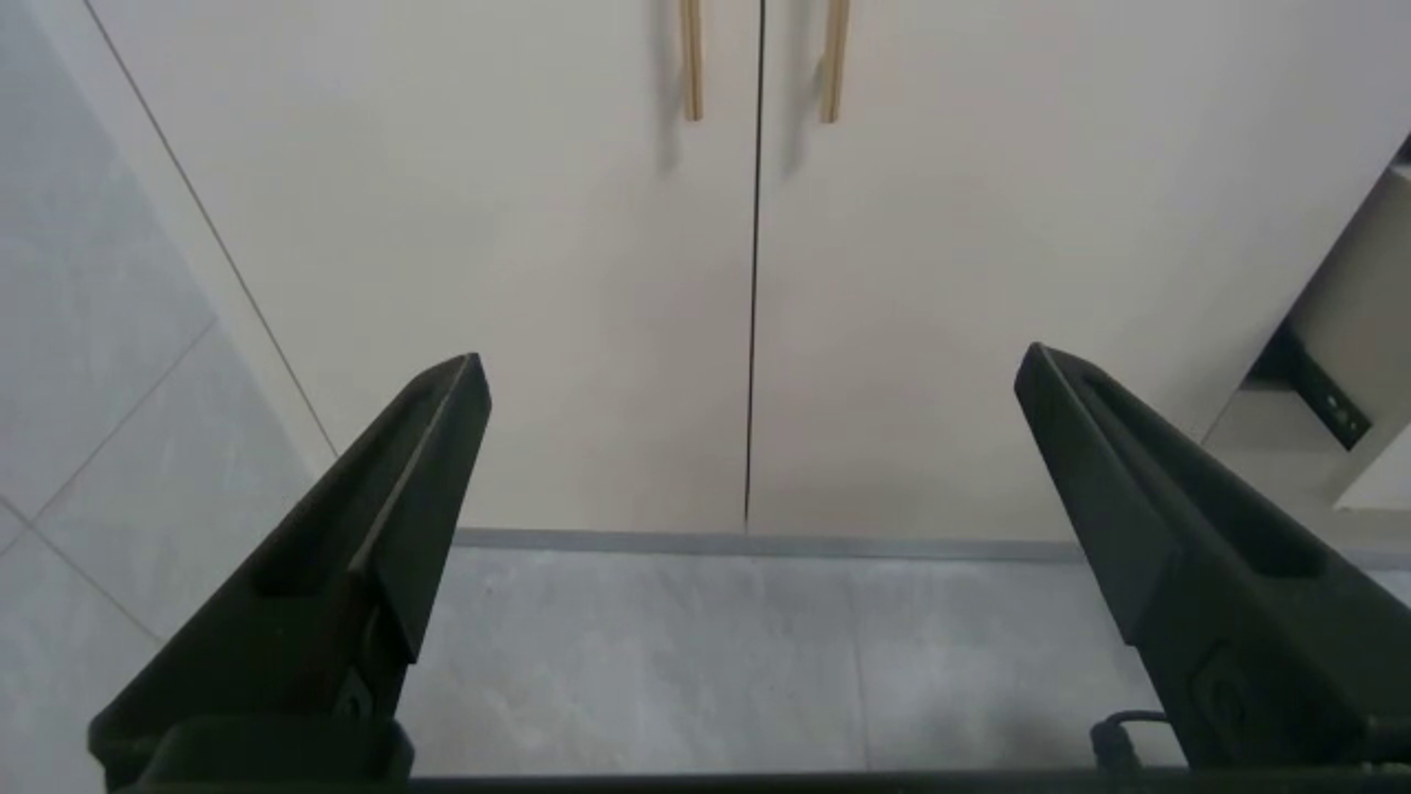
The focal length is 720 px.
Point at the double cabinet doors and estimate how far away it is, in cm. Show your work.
Position in the image: (927, 287)
Endpoints: (239, 270), (1312, 270)
Size in the image = 1312 - 239 = 1073 px
Real size ≈ 76.5 cm
Depth = focal length · real size / size in the image = 720 · 76.5 / 1073 = 51.3 cm
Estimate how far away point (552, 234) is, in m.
0.499
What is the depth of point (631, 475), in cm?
67.3
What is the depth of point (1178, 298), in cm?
50.7
